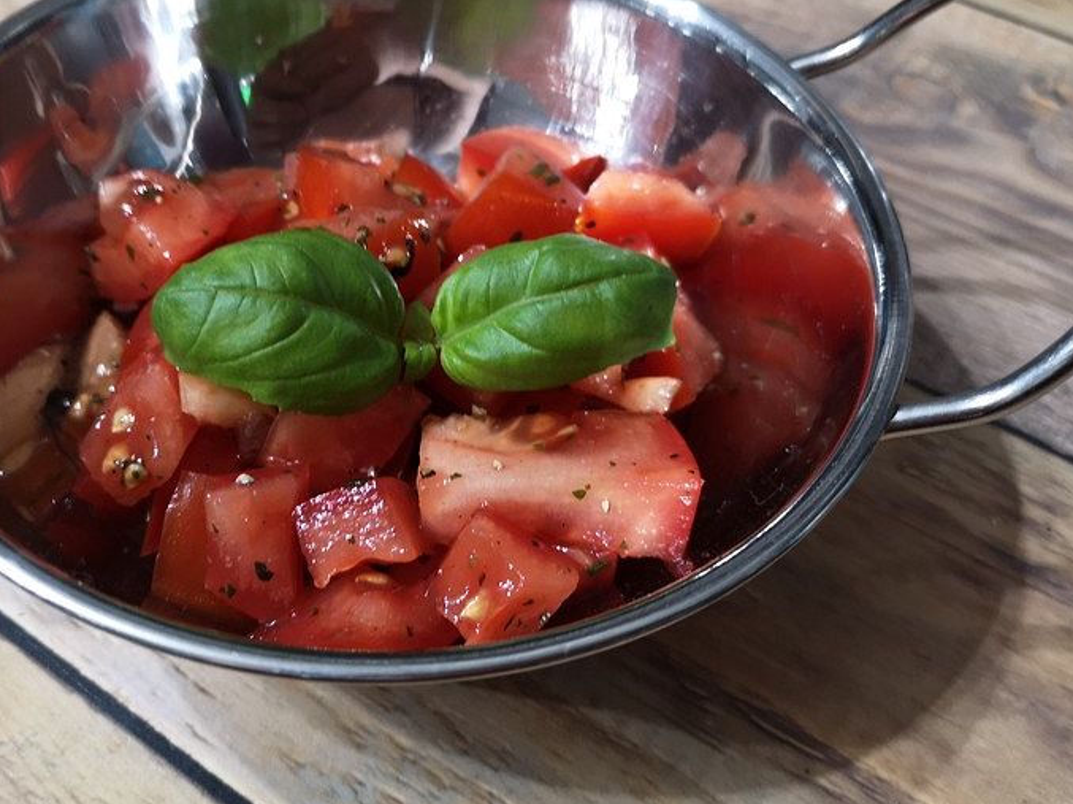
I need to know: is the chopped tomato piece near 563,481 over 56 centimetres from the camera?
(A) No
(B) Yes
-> (A)
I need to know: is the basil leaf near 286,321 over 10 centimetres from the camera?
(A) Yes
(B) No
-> (A)
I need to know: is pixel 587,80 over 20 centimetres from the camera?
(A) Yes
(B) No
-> (A)
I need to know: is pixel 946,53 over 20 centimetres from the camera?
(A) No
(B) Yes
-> (B)
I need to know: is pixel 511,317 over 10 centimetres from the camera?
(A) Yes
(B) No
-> (A)
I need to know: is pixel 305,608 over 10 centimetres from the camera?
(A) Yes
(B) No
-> (A)
